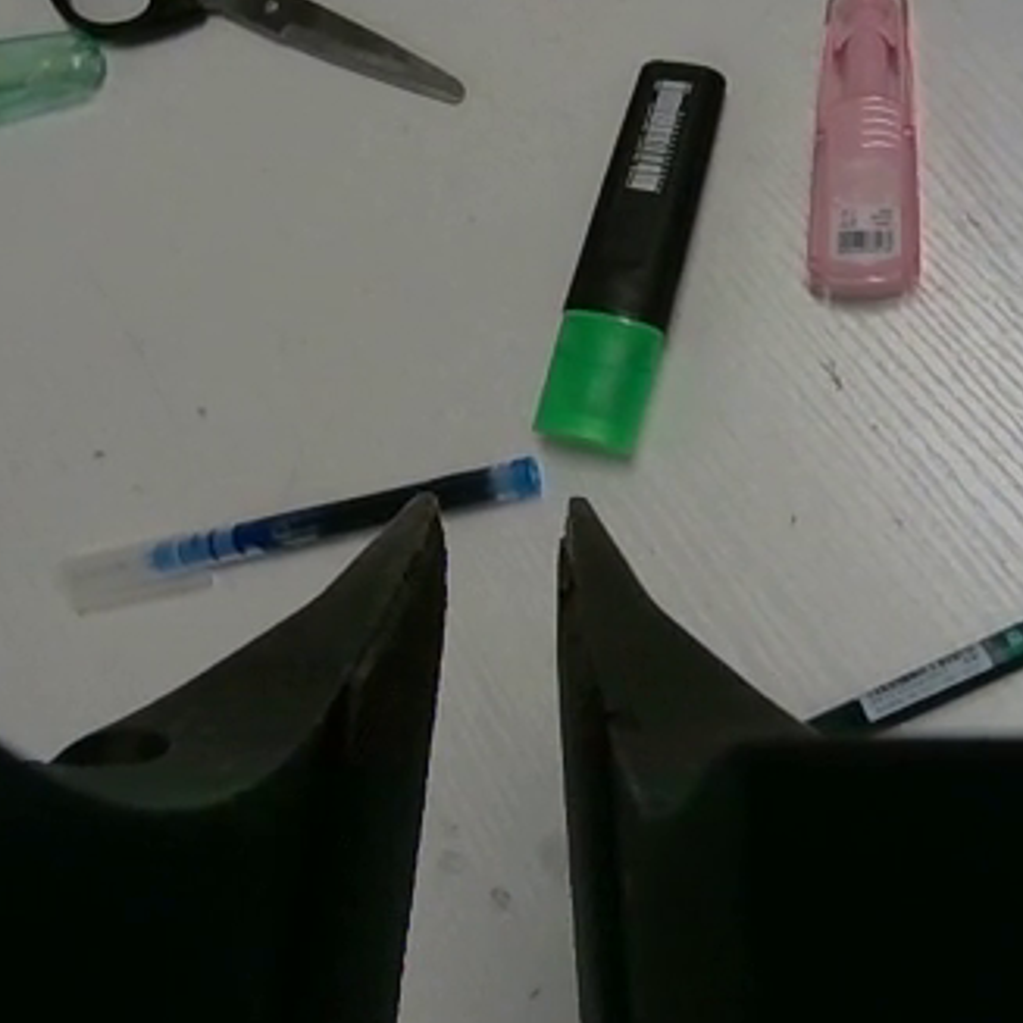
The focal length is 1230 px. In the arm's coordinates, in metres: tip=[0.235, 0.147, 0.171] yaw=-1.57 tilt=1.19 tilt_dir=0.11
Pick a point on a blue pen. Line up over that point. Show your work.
Blue pen: pixel (301, 530)
Spot straight below the gripper: (706, 640)
Offset right in the picture ≈ -0.107 m
Offset up in the picture ≈ 0.031 m
Picture right, in the arm's axes = (cos(yaw), sin(yaw)) = (cos(-1.57), sin(-1.57)) = (0.001, -1.000)
Picture up, in the arm's axes = (-sin(yaw), cos(yaw)) = (1.000, 0.001)
Move = offset right × picture right + offset up × picture up = -0.107 × (0.001, -1.000) + 0.031 × (1.000, 0.001) = (0.031, 0.107) m
Goal = tip + move = (0.235, 0.147) + (0.031, 0.107) = (0.266, 0.254) m
Distance to move = √(0.031² + 0.107²) = 0.111 m
Already lined up (within 0.02 m)? 0.111 ≥ 0.02, so no
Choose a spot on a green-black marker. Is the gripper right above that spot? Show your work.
Green-black marker: pixel (630, 248)
Spot straight below the gripper: (706, 640)
Offset right in the picture ≈ -0.014 m
Offset up in the picture ≈ 0.097 m
Picture right, in the arm's axes = (cos(yaw), sin(yaw)) = (cos(-1.57), sin(-1.57)) = (0.001, -1.000)
Picture up, in the arm's axes = (-sin(yaw), cos(yaw)) = (1.000, 0.001)
Move = offset right × picture right + offset up × picture up = -0.014 × (0.001, -1.000) + 0.097 × (1.000, 0.001) = (0.097, 0.014) m
Goal = tip + move = (0.235, 0.147) + (0.097, 0.014) = (0.332, 0.161) m
Distance to move = √(0.097² + 0.014²) = 0.098 m
Lined up (within 0.02 m)? 0.098 ≥ 0.02, so no
